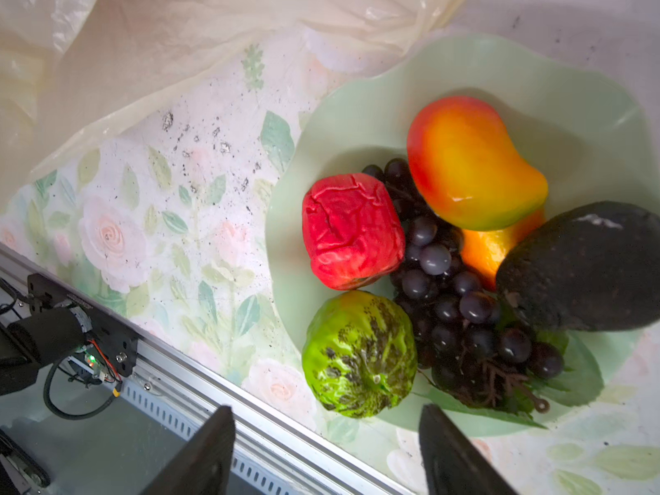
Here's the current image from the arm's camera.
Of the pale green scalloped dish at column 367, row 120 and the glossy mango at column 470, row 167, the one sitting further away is the pale green scalloped dish.
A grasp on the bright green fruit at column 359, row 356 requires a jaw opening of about 7 centimetres.
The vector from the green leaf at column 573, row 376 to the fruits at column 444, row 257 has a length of 9 centimetres.
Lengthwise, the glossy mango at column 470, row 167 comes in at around 7 centimetres.
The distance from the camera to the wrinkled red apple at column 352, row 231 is 16 centimetres.
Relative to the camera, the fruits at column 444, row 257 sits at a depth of 17 centimetres.
